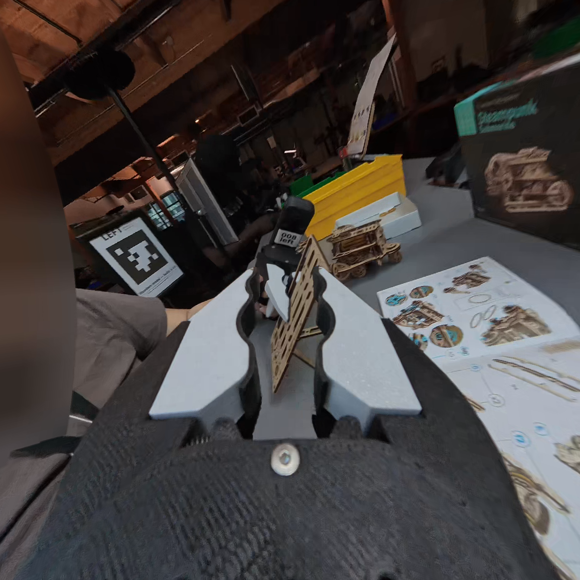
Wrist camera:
**Question:** Report the depth value at the surface at <60, 79>. [cm] Reply in plain English.
**Answer:** About 298.4 cm.

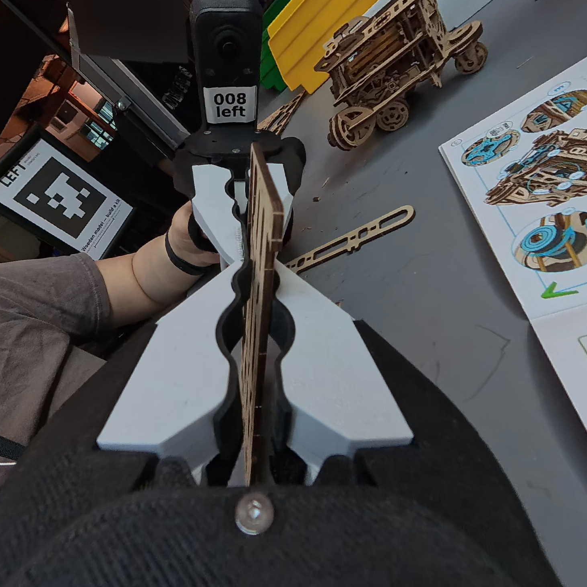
**Question:** Report the depth value at the surface at <266, 124>. [cm] Reply in plain English.
**Answer:** About 60.7 cm.

